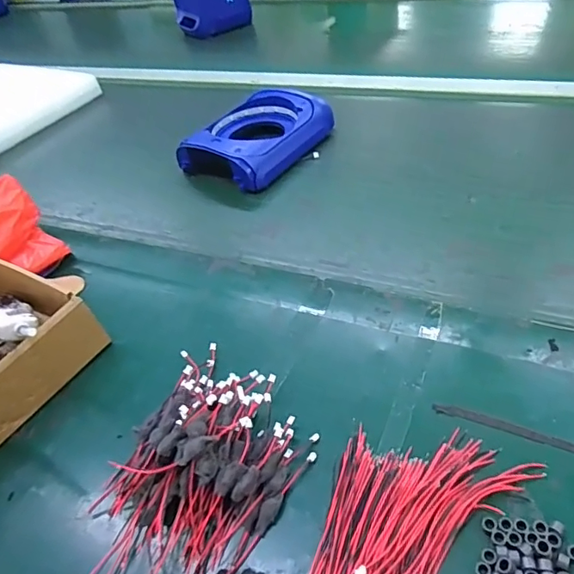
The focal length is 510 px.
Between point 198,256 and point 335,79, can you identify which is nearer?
point 198,256

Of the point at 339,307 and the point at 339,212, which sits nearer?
the point at 339,307

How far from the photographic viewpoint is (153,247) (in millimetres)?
685

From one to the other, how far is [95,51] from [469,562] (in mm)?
1810

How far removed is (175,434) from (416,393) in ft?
0.68

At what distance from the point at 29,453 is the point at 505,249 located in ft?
1.74

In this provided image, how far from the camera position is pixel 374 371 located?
47.8cm

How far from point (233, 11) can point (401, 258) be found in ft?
2.93

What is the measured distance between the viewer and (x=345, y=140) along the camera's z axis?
807 mm

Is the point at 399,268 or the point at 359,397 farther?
the point at 399,268

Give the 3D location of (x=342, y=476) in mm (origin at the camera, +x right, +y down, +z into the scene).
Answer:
(45, 151, 405)

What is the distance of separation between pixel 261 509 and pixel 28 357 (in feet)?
0.86

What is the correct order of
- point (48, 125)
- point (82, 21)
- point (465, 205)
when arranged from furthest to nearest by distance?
1. point (82, 21)
2. point (48, 125)
3. point (465, 205)

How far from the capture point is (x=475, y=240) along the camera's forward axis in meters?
0.59

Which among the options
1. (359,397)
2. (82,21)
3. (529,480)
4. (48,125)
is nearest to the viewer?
(529,480)

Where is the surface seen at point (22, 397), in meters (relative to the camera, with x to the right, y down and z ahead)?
(-0.247, 0.103, 0.499)

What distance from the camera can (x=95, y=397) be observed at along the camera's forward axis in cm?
52.3

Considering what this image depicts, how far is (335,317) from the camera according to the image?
53.5cm

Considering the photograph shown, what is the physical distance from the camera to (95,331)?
0.54 m

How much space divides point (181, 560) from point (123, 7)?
163.2cm

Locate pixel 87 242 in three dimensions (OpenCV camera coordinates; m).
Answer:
(-0.269, -0.062, 0.705)

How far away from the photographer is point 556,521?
0.34 metres

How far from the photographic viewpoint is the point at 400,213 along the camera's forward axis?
25.58 inches
